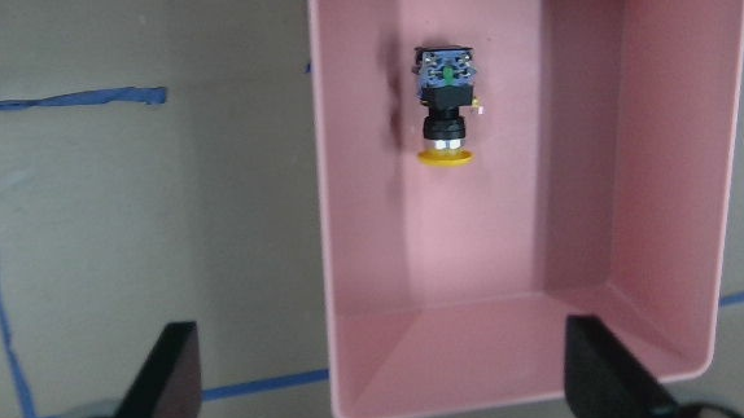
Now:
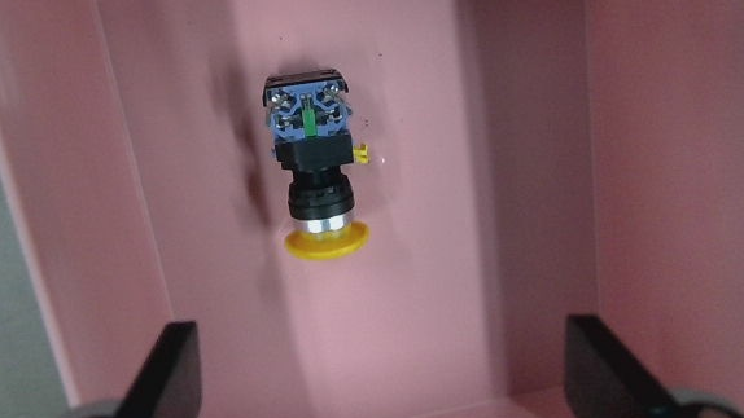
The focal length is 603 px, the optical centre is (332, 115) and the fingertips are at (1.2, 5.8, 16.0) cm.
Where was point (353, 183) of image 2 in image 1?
[466, 121]
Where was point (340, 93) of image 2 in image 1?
[468, 60]
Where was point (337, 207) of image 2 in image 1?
[457, 134]
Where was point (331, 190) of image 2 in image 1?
[455, 122]
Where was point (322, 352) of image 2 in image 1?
[422, 243]
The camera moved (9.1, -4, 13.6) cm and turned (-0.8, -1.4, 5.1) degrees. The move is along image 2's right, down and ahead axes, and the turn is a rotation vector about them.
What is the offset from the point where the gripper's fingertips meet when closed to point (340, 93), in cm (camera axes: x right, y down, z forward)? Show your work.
Same point in image 1: (468, 60)
Lens distortion: small
With the camera's turn undone = (468, 60) rotated by (0.8, 1.4, -5.1) degrees = (478, 39)
Parallax in x = 478 - 340 = 138 px
Pixels from centre = 478 - 332 = 146 px
Depth = (focal length × move right - pixels from centre × move ahead) / parallax = (603 × 9.1 - 146 × 13.6) / 138 = (5487.3 - 1985.6) / 138 = 3501.7 / 138 = 25.4 cm
Right of the camera = (x - centre x) × depth / focal length = (340 - 332) × 25.4 / 603 = 0.3 cm
Down from the camera = (y - centre y) × depth / focal length = (93 - 115) × 25.4 / 603 = -0.9 cm
Offset = (right, down, depth) - fingertips = (0.3, -0.9, 25.4) - (1.2, 5.8, 16.0) = (-0.9, -6.7, 9.4) cm
If I closed now, would that point be between the fingertips? no
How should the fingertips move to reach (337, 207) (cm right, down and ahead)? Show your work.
Same point in image 1: (457, 134)
Lens distortion: small
With the camera's turn undone = (457, 134) rotated by (0.8, 1.4, -5.1) degrees = (473, 114)
Parallax in x = 473 - 337 = 136 px
Pixels from centre = 473 - 332 = 141 px
Depth = (focal length × move right - pixels from centre × move ahead) / parallax = (603 × 9.1 - 141 × 13.6) / 136 = (5487.3 - 1917.6) / 136 = 3569.7 / 136 = 26.2 cm
Right of the camera = (x - centre x) × depth / focal length = (337 - 332) × 26.2 / 603 = 0.2 cm
Down from the camera = (y - centre y) × depth / focal length = (207 - 115) × 26.2 / 603 = 4.0 cm
Offset = (right, down, depth) - fingertips = (0.2, 4.0, 26.2) - (1.2, 5.8, 16.0) = (-1.0, -1.8, 10.2) cm
If I closed now, would that point be between the fingertips? no
